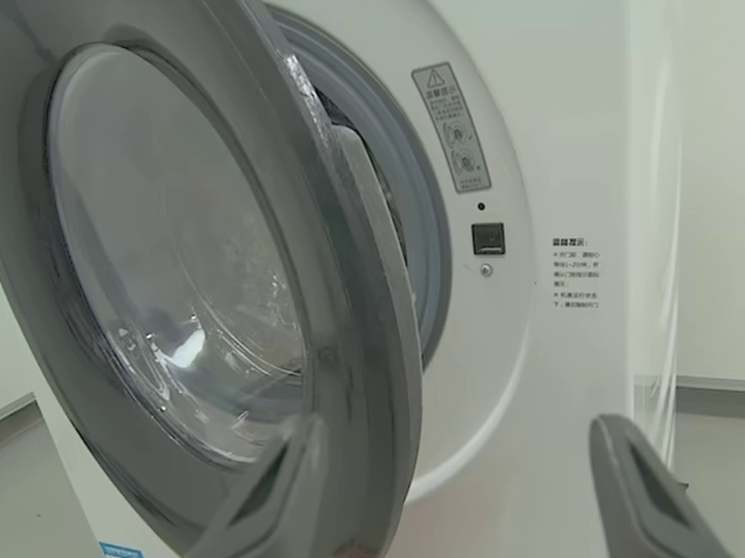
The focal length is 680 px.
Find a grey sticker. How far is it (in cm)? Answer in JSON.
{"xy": [435, 80], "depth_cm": 41.8}
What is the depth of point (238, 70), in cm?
26.6
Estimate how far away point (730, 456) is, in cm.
102.6
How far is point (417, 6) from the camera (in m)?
0.395
